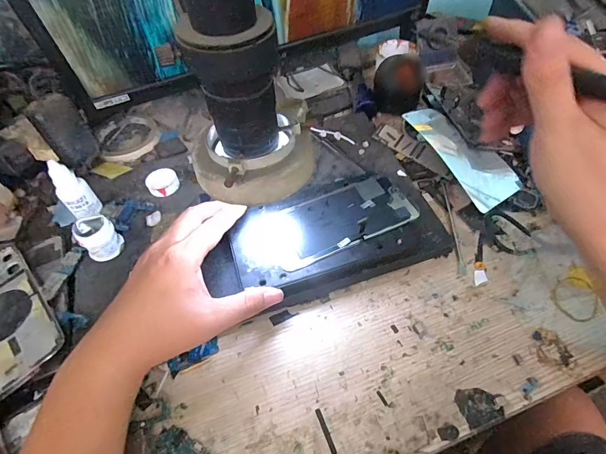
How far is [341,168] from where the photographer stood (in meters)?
0.456

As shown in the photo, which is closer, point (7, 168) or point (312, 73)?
point (7, 168)

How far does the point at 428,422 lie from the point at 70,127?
0.444 m

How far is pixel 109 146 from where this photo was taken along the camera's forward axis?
0.540 meters

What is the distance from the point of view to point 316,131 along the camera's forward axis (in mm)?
498

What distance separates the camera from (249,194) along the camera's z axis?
276 mm

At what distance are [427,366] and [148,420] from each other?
242 millimetres

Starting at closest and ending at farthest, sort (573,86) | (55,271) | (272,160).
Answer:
(573,86), (272,160), (55,271)

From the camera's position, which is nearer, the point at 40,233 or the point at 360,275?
the point at 360,275

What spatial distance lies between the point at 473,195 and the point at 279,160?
0.824 ft

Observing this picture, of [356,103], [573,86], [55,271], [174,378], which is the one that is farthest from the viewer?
[356,103]

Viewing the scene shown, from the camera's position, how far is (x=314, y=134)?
49.3 centimetres

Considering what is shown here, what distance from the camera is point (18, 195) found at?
480 millimetres

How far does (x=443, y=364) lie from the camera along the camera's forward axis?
33.2cm

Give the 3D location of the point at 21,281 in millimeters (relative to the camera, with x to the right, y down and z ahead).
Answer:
(-273, 53, 386)

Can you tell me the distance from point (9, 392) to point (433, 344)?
363 mm

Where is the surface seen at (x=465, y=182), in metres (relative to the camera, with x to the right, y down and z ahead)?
(0.187, -0.051, 0.420)

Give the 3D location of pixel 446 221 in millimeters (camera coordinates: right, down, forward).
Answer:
(166, -6, 424)

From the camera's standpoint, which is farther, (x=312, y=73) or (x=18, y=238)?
(x=312, y=73)

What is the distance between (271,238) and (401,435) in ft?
0.686

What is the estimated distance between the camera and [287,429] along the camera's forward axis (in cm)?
31.2

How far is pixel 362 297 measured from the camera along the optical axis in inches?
14.87

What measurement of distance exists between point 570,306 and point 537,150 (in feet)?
0.669
